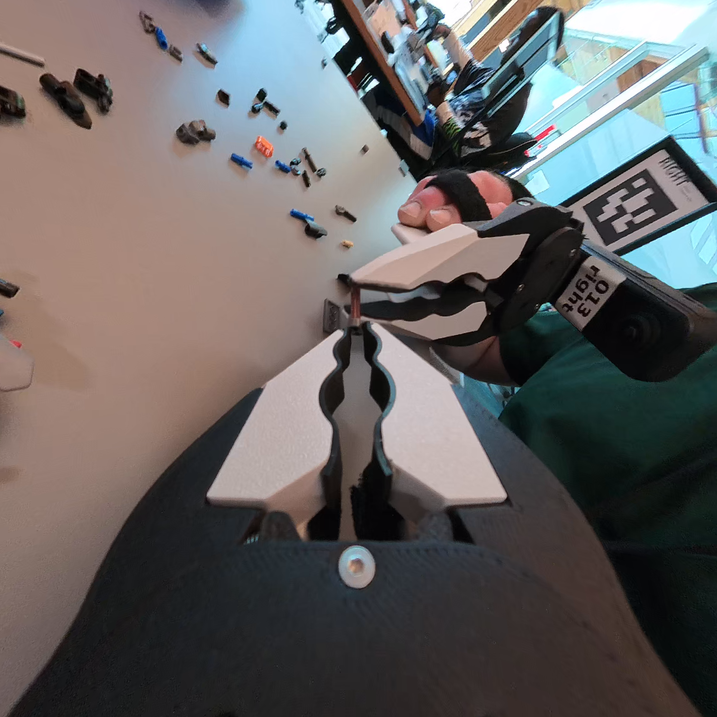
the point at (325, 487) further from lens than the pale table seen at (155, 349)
no

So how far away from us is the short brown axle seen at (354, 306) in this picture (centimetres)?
The camera is 14.8 centimetres from the short brown axle seen at (354, 306).

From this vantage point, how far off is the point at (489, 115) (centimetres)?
Its depth is about 143.4 centimetres.

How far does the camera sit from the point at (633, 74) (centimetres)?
It's about 353.1 centimetres away.

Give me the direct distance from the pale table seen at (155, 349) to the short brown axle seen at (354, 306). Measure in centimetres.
Straight line: 9.9 centimetres.

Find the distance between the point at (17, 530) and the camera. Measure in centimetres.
It's 9.7 centimetres away.

